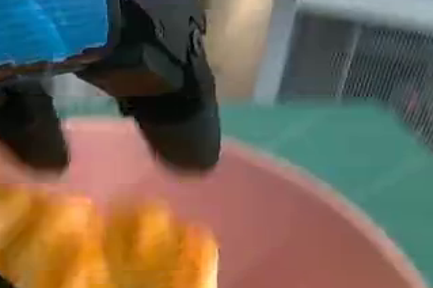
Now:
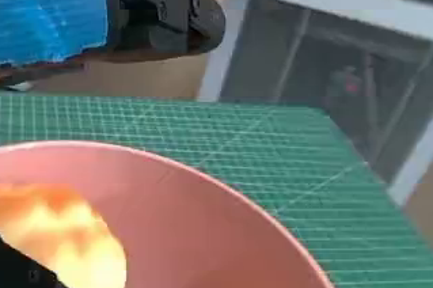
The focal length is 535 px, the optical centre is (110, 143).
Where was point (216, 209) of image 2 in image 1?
[268, 183]
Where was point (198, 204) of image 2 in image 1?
[248, 179]
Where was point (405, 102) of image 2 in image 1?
out of view
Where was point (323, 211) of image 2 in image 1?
[394, 204]
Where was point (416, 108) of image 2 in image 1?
out of view
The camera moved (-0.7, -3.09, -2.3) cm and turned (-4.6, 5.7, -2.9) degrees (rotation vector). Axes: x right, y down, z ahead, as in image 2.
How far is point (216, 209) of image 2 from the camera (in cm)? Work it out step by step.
In image 1: (268, 183)
Lens distortion: small
Without the rotation = (268, 183) rotated by (4.6, -5.7, 2.9) degrees = (210, 146)
Disparity in y = 146 − 209 = -63 px
Pixels from centre = 146 − 143 = 3 px
Depth = (focal length × move down − pixels from centre × move ahead) ÷ disparity = (535 × (-3.09) − 3 × (-2.3)) ÷ (-63) = (-1653.15 − (-6.9)) ÷ (-63) = -1646.25 ÷ (-63) = 26.1 cm
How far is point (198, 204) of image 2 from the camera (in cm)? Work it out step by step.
In image 1: (248, 179)
Lens distortion: small
Without the rotation = (248, 179) rotated by (4.6, -5.7, 2.9) degrees = (191, 141)
Disparity in y = 141 − 204 = -63 px
Pixels from centre = 141 − 143 = -2 px
Depth = (focal length × move down − pixels from centre × move ahead) ÷ disparity = (535 × (-3.09) − (-2) × (-2.3)) ÷ (-63) = (-1653.15 − 4.6) ÷ (-63) = -1657.75 ÷ (-63) = 26.3 cm
